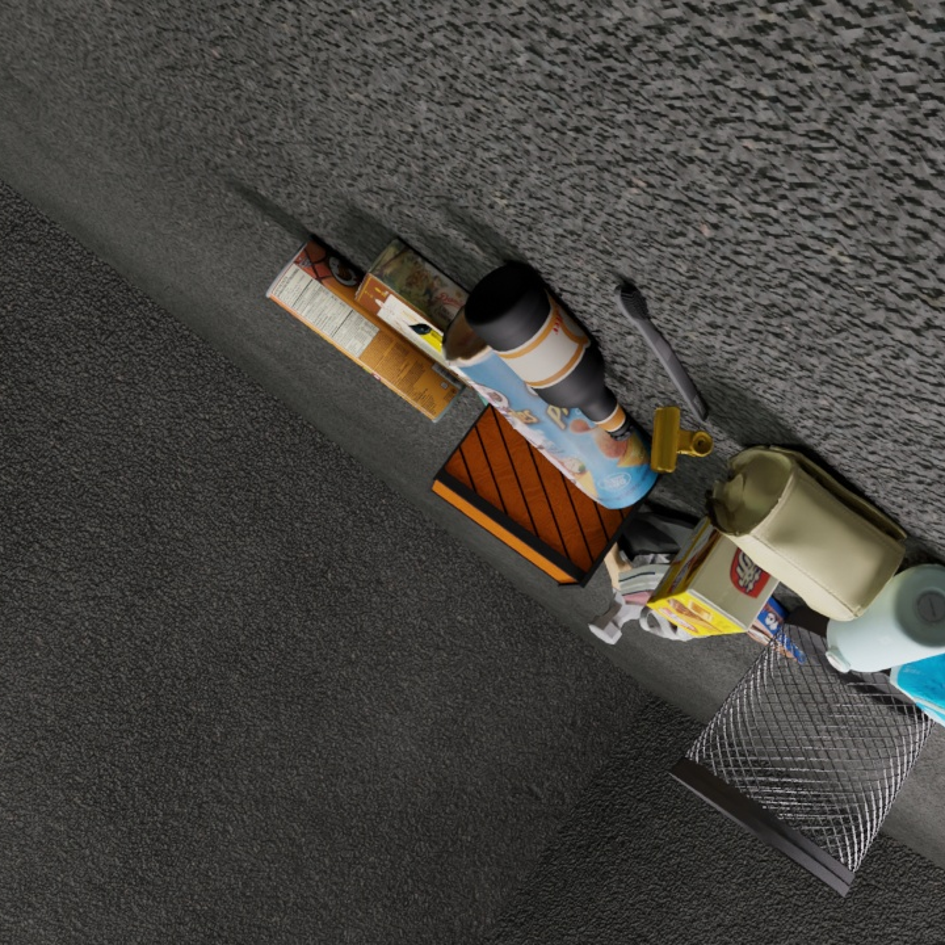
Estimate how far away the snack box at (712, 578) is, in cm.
109.5
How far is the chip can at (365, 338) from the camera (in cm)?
124.2
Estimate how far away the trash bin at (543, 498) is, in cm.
118.3
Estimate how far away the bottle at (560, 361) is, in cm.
92.8
